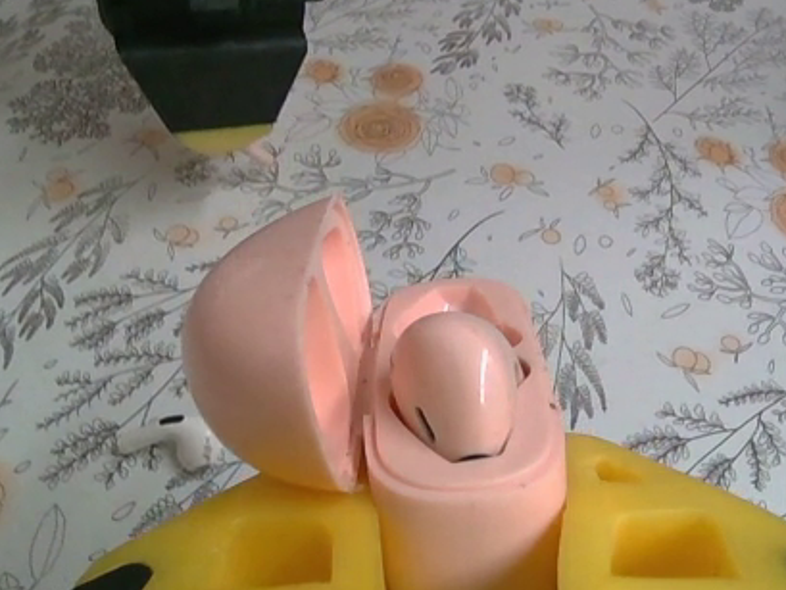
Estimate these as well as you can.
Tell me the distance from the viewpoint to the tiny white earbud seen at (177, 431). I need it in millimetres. Looks like 227 mm.
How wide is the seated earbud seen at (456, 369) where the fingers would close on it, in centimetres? Somewhere near 1.2 cm.
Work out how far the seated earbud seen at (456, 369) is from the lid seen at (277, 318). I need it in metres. 0.018 m
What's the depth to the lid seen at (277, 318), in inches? Somewhere near 2.7 in.
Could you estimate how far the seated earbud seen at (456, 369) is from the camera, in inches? The seated earbud seen at (456, 369) sits about 2.8 in away.
